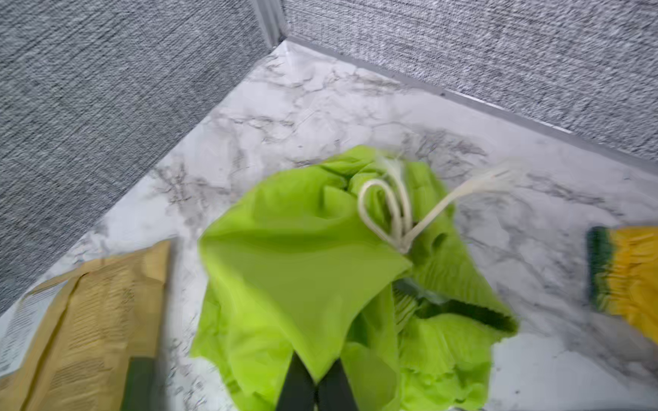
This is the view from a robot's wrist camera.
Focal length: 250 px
From where this photo was taken, how far away is the yellow packet @ <75, 331> (centimeters)? Answer: 26.0 cm
depth of pixel <54, 115>
Use centimeters. Answer: 34.9 cm
How far from the camera would you say pixel <358, 82> is (centimeters)? Answer: 44.0 cm
From where the camera sits, does pixel <263, 39> lie nearer than pixel <426, 82>? Answer: no
Determine the distance from the yellow packet @ <75, 331> to pixel <468, 99>. Use centimeters. Answer: 57.7 cm
What is the depth value of pixel <29, 266> (centimeters)? Answer: 40.5 cm
I need to know if pixel <279, 179> is closer than 10 cm to the camera. Answer: no
